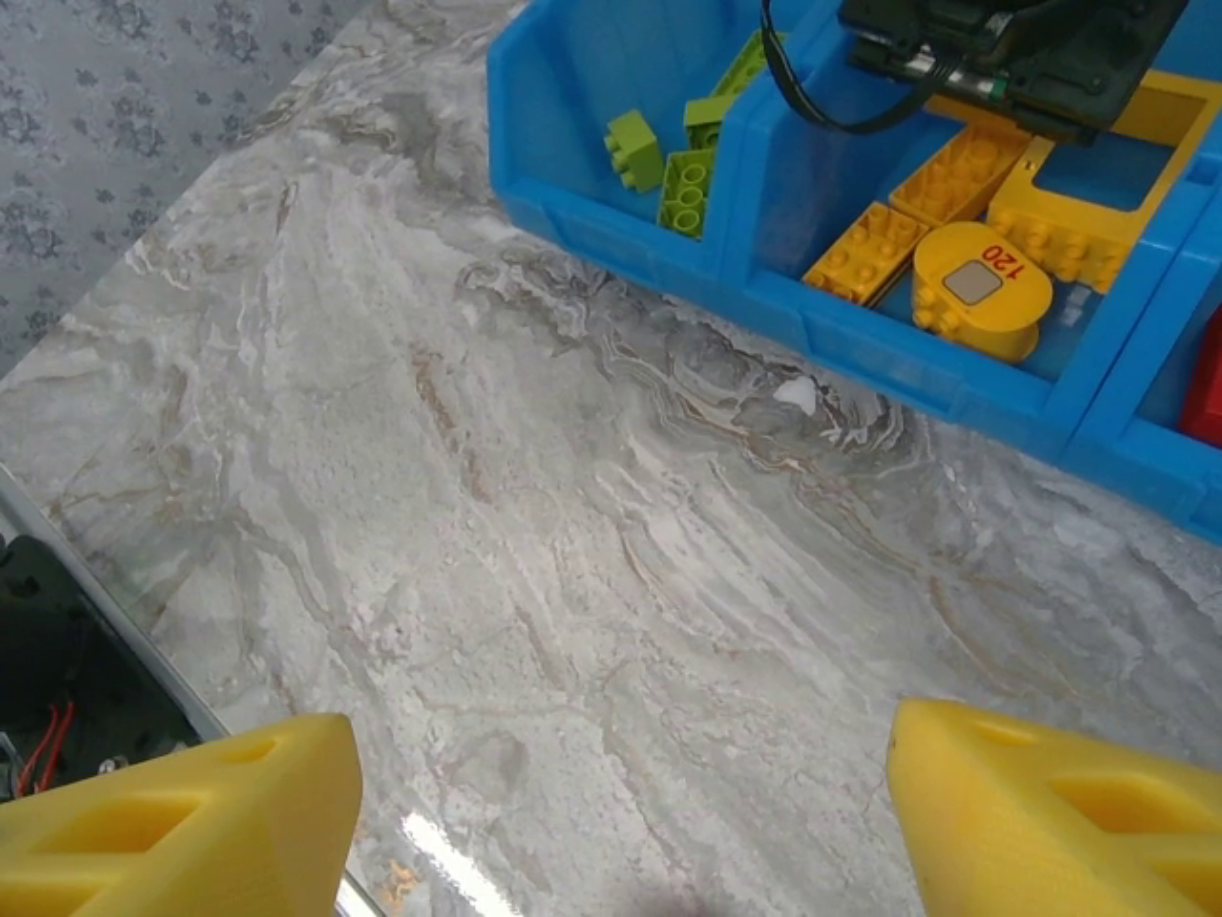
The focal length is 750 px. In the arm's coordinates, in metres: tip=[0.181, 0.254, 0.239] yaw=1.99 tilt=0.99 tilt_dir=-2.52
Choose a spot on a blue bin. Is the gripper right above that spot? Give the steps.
Blue bin: pixel (579, 62)
Where the gripper would land: (795, 830)
Gap right in the image ≈ -0.054 m
Gap up in the image ≈ 0.362 m
Image right, in the arm's axes = (cos(yaw), sin(yaw)) = (cos(1.99), sin(1.99)) = (-0.407, 0.913)
Image up, in the arm's axes = (-sin(yaw), cos(yaw)) = (-0.913, -0.407)
Move = gap right × image right + gap up × image up = -0.054 × (-0.407, 0.913) + 0.362 × (-0.913, -0.407) = (-0.309, -0.197) m
New position = tip + move = (0.181, 0.254) + (-0.309, -0.197) = (-0.128, 0.057) m
Distance to move = √((-0.309)² + (-0.197)²) = 0.366 m
Lined up (within 0.02 m)? 0.366 ≥ 0.02, so no
